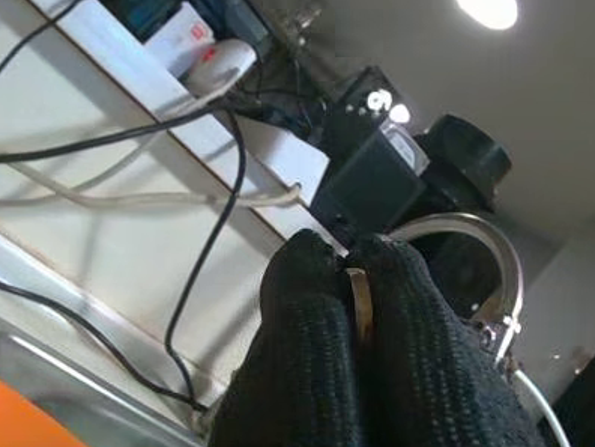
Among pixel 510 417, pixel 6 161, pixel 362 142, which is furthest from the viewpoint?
pixel 362 142

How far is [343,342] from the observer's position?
0.066 meters

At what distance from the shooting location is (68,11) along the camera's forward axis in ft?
1.487

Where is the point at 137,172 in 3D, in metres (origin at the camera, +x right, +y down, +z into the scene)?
(-0.148, -0.047, 0.560)

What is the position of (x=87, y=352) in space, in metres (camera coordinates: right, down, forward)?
(-0.193, 0.119, 0.553)

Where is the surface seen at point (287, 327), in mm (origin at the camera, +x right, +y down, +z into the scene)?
(-1, 11, 67)

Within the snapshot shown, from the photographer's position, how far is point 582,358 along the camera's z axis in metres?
0.766

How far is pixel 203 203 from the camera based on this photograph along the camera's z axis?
1.962ft

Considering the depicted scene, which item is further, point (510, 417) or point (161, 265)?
point (161, 265)

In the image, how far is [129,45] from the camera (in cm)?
48.9

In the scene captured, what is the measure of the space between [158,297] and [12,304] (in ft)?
0.468

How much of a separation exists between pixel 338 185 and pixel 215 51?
0.849 ft

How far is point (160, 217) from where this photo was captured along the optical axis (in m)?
0.586

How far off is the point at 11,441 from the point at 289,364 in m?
0.241

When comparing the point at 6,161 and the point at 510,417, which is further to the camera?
the point at 6,161

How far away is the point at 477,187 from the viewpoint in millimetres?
881

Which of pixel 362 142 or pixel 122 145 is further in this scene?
pixel 362 142

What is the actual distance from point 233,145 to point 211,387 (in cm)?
27.3

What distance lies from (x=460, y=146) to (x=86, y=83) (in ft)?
1.837

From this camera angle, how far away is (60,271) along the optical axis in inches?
22.14

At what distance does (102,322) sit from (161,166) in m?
0.163

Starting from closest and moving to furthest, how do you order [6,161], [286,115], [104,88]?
[6,161]
[104,88]
[286,115]

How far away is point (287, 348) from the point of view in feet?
0.210
